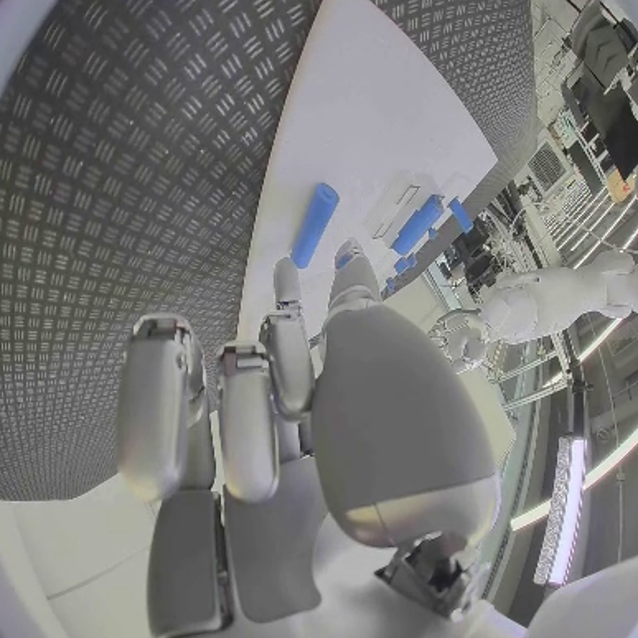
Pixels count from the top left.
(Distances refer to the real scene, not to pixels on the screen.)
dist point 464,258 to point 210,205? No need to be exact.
Somewhere around 1.97 metres.
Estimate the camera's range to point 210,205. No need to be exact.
The camera is 0.09 metres from point 210,205.
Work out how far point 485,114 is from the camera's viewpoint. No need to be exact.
The camera is 0.14 metres from point 485,114.
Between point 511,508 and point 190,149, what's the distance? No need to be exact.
Best guess: 2.78 metres.
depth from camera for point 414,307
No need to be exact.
About 1.24 metres from the camera.
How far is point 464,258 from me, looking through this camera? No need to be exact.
Somewhere near 1.57 metres.
